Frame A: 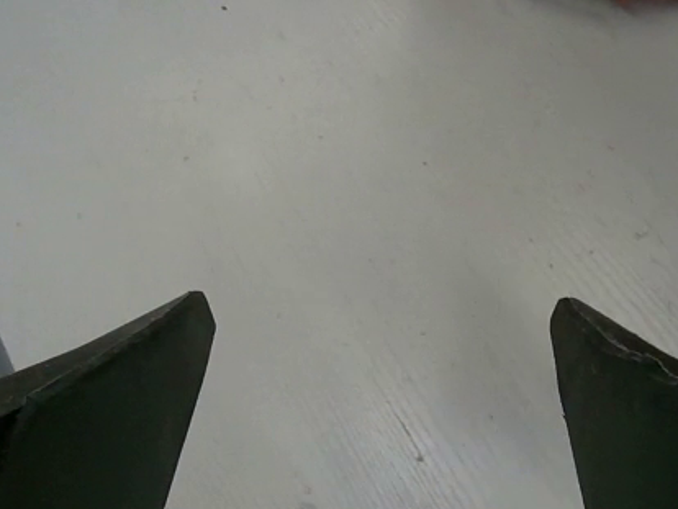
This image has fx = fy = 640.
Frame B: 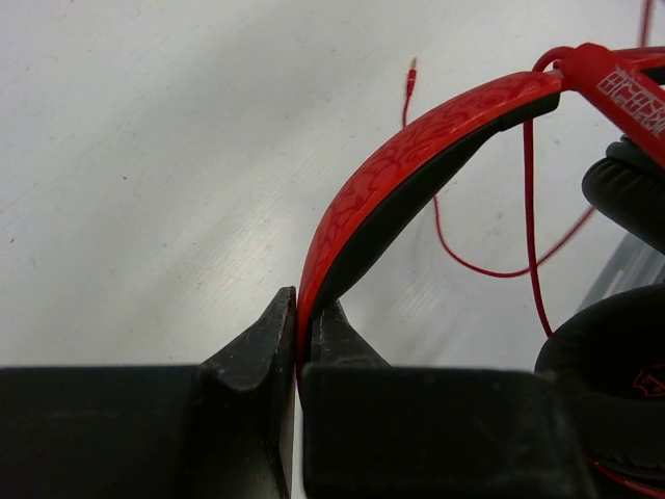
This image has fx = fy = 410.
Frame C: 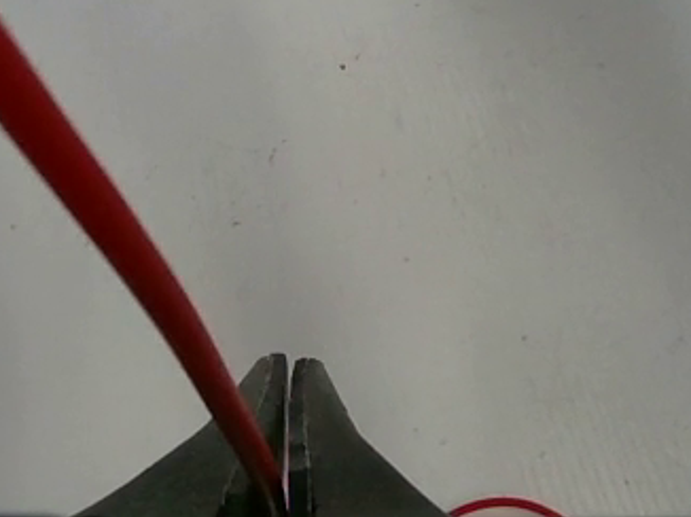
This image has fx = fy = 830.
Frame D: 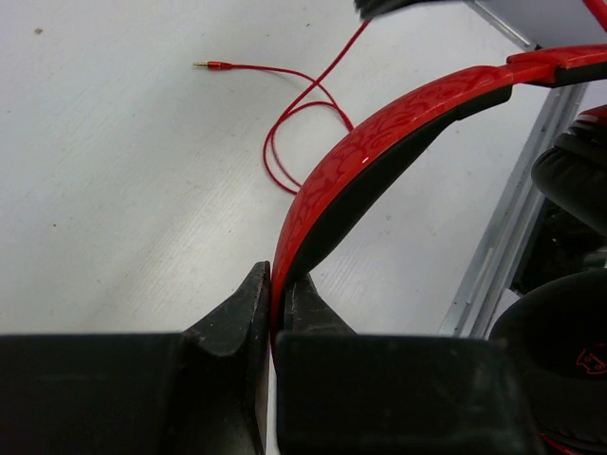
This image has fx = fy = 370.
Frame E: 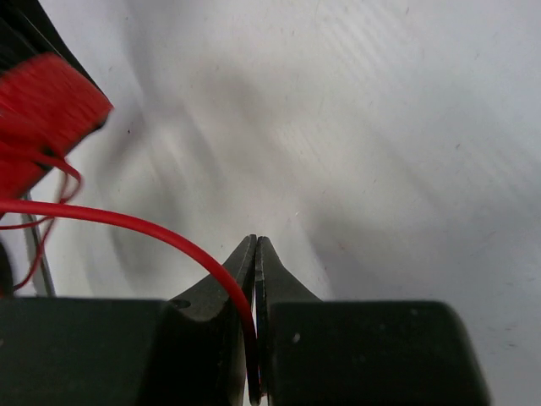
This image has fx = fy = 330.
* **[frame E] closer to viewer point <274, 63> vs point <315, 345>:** point <315, 345>
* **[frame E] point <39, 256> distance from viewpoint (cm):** 37.4
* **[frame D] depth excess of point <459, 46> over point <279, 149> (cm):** 9.8
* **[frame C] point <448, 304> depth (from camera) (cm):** 30.8
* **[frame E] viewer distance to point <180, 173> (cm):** 23.3
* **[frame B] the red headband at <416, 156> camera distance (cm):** 9.7
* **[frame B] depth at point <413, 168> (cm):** 9.7
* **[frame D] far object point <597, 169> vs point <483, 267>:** point <483, 267>
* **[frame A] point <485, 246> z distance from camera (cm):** 27.4
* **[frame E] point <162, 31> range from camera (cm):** 25.1
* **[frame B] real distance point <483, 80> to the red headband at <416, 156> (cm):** 34.0
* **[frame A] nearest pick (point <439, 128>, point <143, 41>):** point <439, 128>
